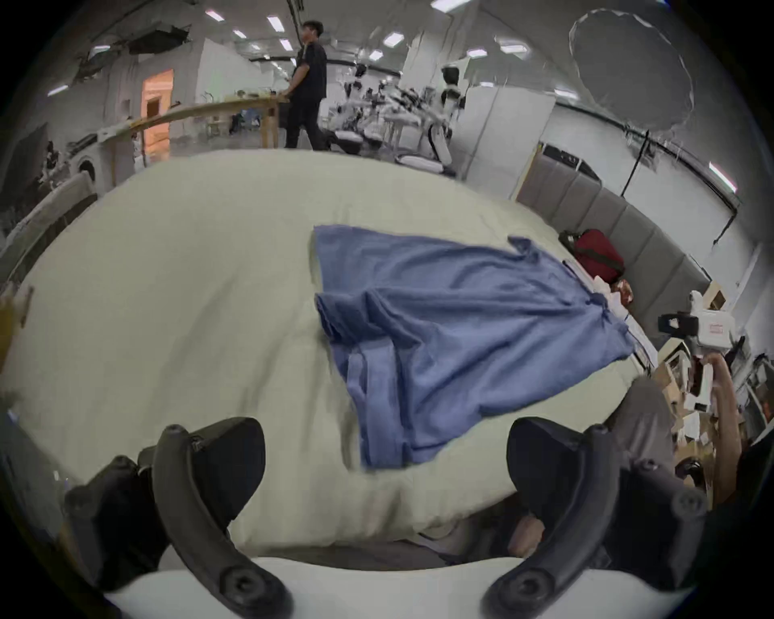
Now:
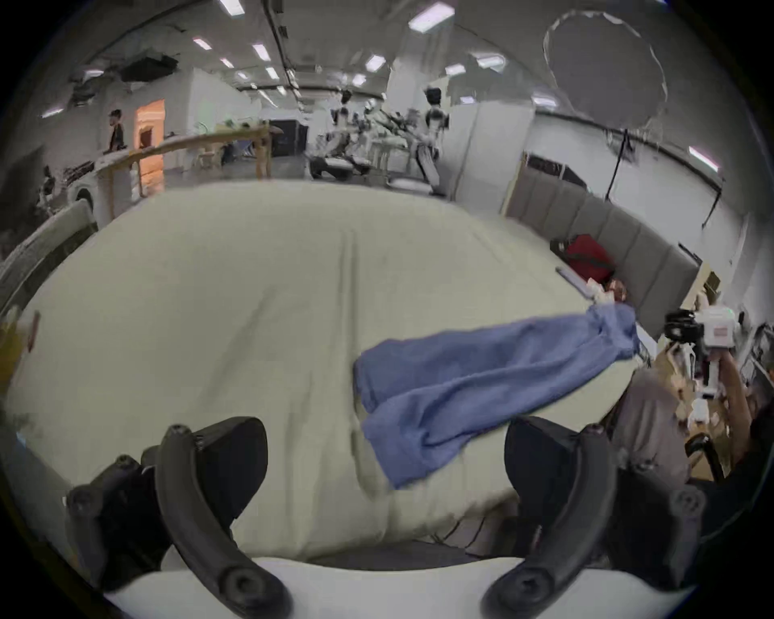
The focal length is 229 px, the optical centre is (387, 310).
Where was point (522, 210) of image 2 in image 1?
[533, 199]
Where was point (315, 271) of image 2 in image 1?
[300, 239]
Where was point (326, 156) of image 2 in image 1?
[337, 128]
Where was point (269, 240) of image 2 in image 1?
[260, 207]
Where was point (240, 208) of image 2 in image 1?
[237, 176]
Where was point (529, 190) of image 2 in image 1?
[542, 179]
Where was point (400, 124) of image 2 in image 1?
[415, 101]
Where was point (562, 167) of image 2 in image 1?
[579, 161]
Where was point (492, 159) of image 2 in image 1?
[507, 145]
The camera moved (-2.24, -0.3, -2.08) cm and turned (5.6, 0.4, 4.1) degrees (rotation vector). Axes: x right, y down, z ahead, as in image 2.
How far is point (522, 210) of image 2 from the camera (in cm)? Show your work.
In image 1: (533, 199)
Lens distortion: too large to triangulate
Estimated depth ≈ 110.2 cm
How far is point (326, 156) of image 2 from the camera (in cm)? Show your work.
In image 1: (337, 128)
Lens distortion: too large to triangulate
Estimated depth ≈ 306.4 cm
